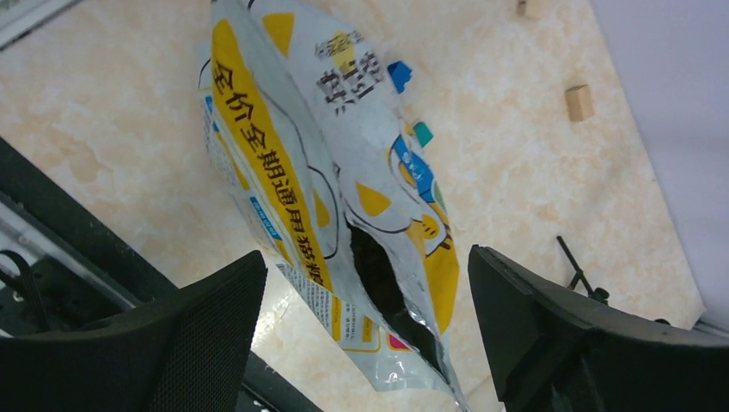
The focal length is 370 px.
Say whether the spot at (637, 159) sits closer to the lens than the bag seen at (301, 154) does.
No.

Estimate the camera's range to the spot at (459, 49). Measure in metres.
0.492m.

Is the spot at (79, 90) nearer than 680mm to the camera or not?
Yes.

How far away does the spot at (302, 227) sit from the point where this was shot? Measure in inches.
8.2in.

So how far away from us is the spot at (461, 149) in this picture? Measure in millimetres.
517mm.

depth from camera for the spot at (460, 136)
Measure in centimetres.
51.4cm.

